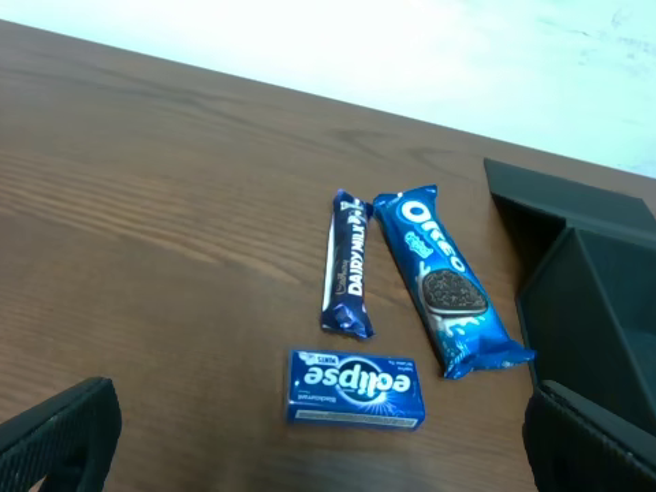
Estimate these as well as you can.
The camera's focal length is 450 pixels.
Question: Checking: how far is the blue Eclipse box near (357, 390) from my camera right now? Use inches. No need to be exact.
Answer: Around 10 in.

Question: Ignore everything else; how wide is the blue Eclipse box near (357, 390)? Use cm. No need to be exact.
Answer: Roughly 4 cm.

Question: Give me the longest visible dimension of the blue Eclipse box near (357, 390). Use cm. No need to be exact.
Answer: Around 7 cm long.

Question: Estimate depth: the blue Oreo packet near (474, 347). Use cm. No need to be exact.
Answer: Looks like 27 cm.

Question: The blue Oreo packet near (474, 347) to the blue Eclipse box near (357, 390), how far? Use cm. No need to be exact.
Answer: Close to 8 cm.

